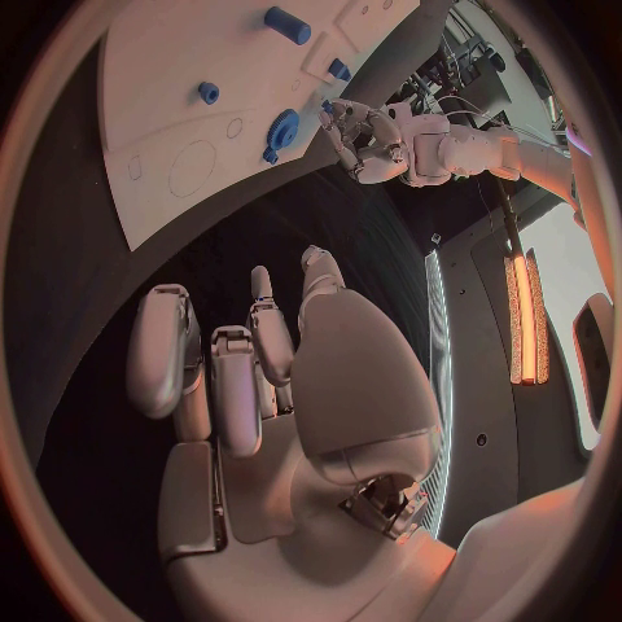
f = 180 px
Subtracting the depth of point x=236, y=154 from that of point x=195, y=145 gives -2.7 inches.
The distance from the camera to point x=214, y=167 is 7.6 inches.
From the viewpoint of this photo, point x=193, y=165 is 6.3 inches away.
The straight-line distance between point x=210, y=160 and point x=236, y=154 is 1.9 inches.
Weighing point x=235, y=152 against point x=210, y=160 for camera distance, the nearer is point x=210, y=160.
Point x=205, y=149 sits 6.3 inches from the camera.
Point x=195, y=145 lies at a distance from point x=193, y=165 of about 0.9 inches.
